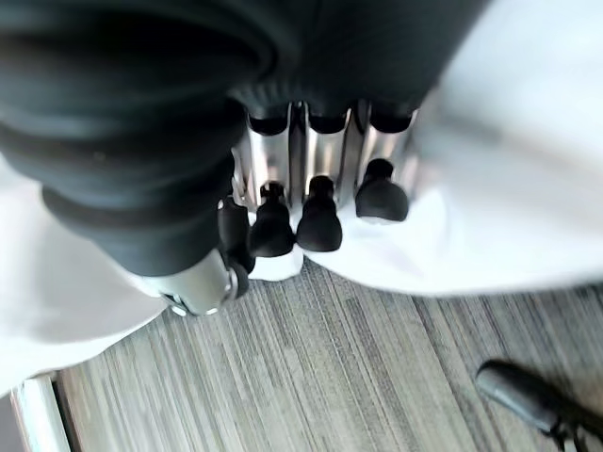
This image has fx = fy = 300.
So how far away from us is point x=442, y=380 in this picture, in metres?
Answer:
about 0.509 metres
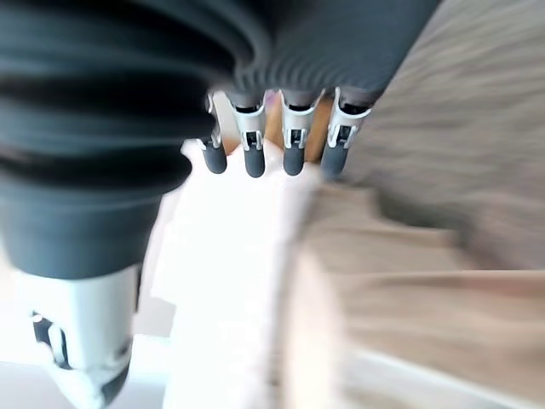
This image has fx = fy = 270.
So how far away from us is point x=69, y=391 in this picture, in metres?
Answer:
about 0.117 metres
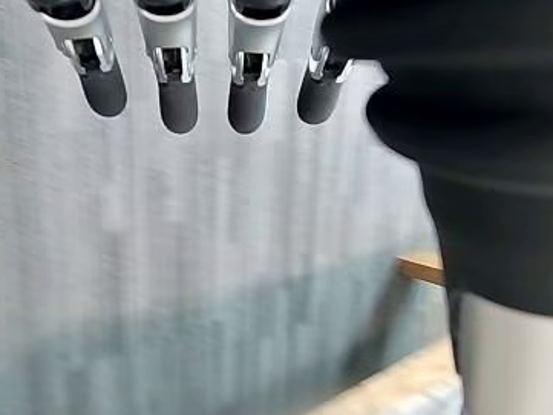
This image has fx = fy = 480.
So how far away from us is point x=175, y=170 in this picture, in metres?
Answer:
about 0.674 metres
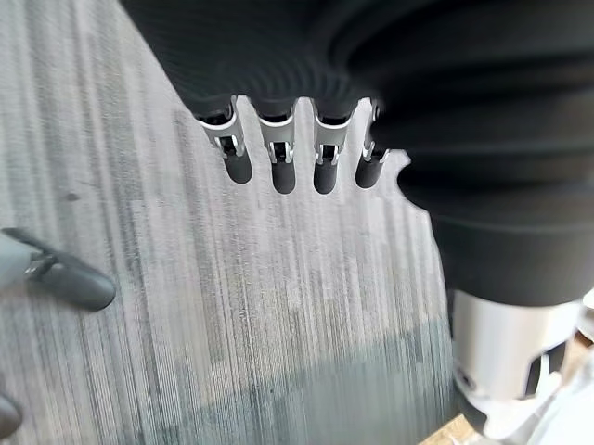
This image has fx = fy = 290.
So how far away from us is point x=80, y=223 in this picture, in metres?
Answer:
about 0.484 metres
